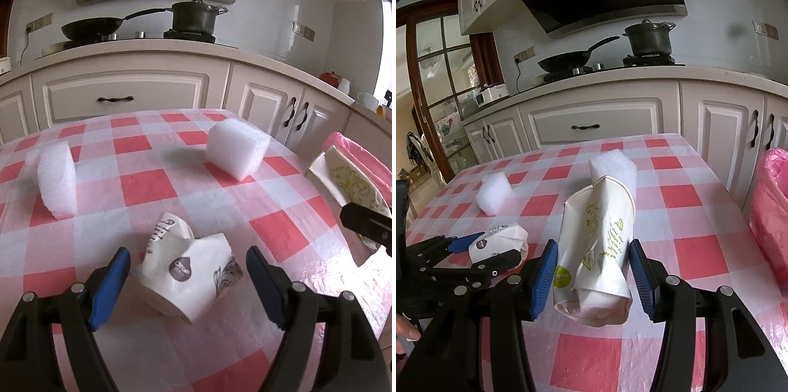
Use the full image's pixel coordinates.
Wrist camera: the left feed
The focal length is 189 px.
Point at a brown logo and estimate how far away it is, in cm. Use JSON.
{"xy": [186, 275], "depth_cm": 9.3}
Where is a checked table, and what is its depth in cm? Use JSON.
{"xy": [143, 190], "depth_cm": 20.7}
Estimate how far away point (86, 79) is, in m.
0.470
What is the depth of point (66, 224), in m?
0.158
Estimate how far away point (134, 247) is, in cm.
15.3
